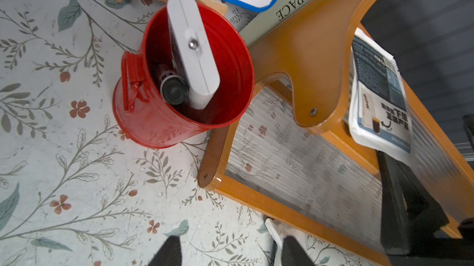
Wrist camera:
tool tip to the red bucket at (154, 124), in tool frame

The displacement from the fingertips to the red bucket in the end-effector frame is 6.1 cm left, 0.1 cm up and 10.0 cm forward.

